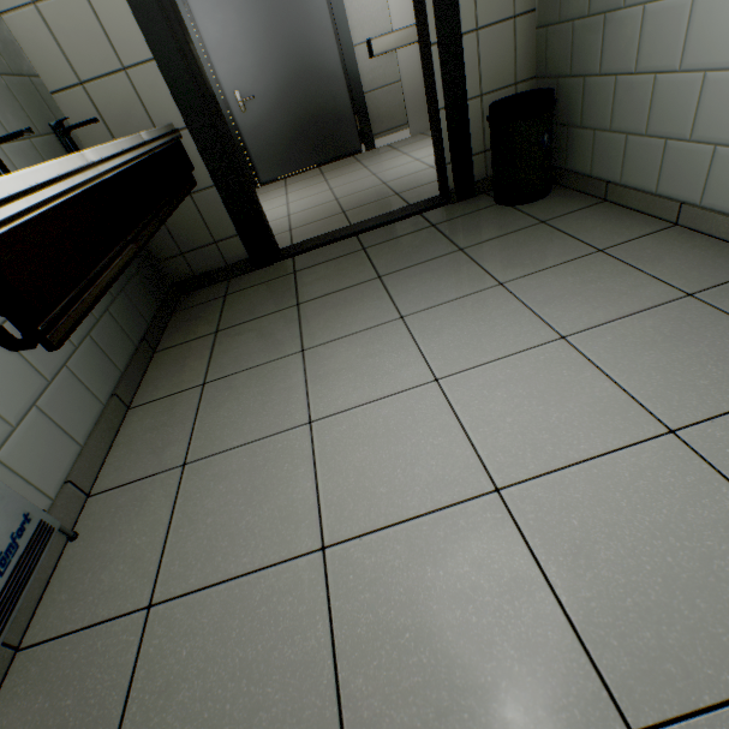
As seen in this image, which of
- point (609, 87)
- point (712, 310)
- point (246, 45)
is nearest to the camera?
point (712, 310)

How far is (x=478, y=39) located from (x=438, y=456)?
102 inches

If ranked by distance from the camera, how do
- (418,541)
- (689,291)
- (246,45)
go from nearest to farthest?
1. (418,541)
2. (689,291)
3. (246,45)

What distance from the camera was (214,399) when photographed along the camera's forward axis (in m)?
1.73

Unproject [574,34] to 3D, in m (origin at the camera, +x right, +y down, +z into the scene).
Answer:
(1.14, -1.78, 2.09)

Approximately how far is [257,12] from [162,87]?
3.30m

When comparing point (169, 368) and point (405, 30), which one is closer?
point (169, 368)

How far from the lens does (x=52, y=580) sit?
120 centimetres

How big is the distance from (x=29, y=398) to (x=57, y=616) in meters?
0.73

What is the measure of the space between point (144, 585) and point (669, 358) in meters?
1.75

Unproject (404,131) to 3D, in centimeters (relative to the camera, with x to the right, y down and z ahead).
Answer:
(55, -323, 537)

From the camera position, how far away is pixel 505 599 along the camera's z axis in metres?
0.84

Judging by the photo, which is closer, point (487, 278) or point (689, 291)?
point (689, 291)

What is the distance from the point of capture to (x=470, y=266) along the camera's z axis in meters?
2.06

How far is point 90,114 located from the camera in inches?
87.6

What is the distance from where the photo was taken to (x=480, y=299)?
1781 mm

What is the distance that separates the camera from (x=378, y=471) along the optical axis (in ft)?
3.91

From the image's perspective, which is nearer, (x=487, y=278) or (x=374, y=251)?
(x=487, y=278)

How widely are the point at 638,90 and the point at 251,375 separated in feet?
7.45

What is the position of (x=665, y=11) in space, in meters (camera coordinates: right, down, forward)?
(1.24, -1.45, 1.59)

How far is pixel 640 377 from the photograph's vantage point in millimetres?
1200

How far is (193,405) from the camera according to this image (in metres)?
1.74

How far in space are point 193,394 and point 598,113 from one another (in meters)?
2.58
